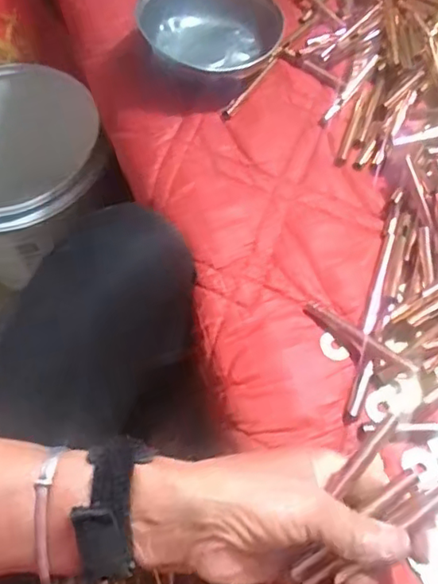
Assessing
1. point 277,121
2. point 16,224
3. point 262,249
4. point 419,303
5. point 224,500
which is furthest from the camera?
point 16,224

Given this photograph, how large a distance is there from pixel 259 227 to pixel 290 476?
0.694 feet

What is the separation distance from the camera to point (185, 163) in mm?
489

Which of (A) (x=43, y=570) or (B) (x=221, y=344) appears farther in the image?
(B) (x=221, y=344)

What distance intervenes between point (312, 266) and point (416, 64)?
23.0 centimetres

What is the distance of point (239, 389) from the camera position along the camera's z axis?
16.06 inches

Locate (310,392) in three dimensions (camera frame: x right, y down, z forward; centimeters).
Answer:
(6.3, 6.7, 40.4)

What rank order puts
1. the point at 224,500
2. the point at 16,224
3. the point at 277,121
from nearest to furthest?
the point at 224,500, the point at 277,121, the point at 16,224

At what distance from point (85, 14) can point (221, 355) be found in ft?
2.064

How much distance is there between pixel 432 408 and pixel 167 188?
0.268 m

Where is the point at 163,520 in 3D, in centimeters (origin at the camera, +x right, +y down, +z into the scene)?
(-2.8, 11.3, 30.3)

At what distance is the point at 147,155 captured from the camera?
1.666ft

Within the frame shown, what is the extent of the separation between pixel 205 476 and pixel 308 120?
33.8cm

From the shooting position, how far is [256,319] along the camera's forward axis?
1.411 feet

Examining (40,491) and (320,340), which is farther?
(320,340)

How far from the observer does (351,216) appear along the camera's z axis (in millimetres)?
471

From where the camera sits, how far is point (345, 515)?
1.023ft

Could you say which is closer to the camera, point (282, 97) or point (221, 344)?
point (221, 344)

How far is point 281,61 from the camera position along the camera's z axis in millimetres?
531

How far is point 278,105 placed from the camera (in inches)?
20.41

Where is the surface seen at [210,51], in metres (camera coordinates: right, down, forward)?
(-0.009, -0.249, 0.551)

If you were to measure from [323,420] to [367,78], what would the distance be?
326mm

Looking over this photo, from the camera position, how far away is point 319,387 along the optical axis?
0.405m
